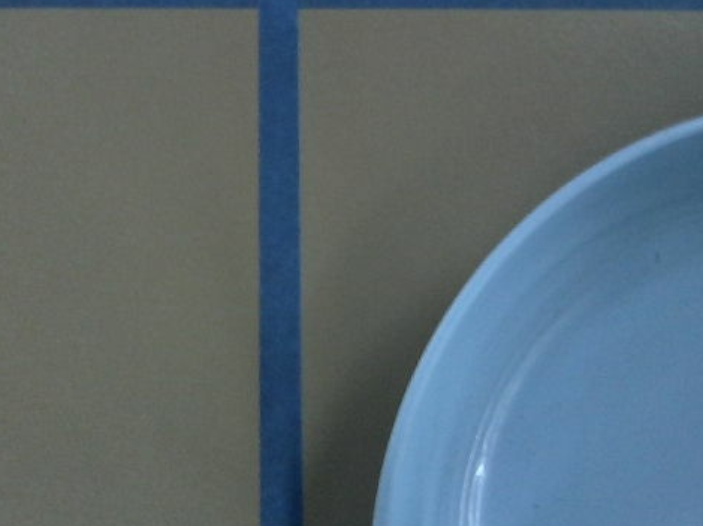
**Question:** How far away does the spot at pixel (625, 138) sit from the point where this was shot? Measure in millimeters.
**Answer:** 180

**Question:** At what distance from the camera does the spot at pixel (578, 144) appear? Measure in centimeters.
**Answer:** 17.9

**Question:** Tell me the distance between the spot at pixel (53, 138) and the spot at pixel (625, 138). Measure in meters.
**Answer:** 0.143

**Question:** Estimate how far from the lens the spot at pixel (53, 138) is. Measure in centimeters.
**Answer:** 17.0

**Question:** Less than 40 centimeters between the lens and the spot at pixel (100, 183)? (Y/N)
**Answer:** Y

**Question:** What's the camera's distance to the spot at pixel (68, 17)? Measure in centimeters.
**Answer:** 17.4

